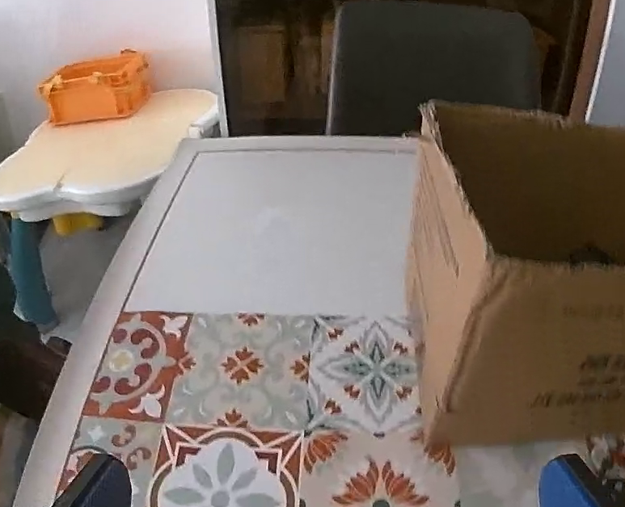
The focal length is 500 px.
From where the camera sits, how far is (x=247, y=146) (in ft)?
1.912

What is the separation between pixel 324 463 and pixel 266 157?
373 millimetres

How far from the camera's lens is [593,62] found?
916mm

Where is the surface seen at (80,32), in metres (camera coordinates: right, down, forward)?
(-0.729, -0.717, 1.341)

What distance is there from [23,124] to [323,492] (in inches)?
69.61

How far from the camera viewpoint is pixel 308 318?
1.188 feet

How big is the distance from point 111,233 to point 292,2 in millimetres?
1055

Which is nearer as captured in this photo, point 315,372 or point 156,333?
point 315,372

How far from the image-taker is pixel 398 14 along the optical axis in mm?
786

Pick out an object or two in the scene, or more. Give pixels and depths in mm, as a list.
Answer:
- small cream table (99, 155): 1133 mm
- orange crate (93, 88): 1231 mm

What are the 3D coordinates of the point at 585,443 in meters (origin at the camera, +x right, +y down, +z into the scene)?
(0.176, 0.118, 0.267)

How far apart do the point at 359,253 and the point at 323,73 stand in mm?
868

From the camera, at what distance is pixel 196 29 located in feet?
4.413

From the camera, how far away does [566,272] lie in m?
0.175

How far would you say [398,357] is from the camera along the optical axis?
331 millimetres

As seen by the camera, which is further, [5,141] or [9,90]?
[5,141]

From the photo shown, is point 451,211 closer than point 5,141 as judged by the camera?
Yes

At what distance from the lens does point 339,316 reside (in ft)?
1.191
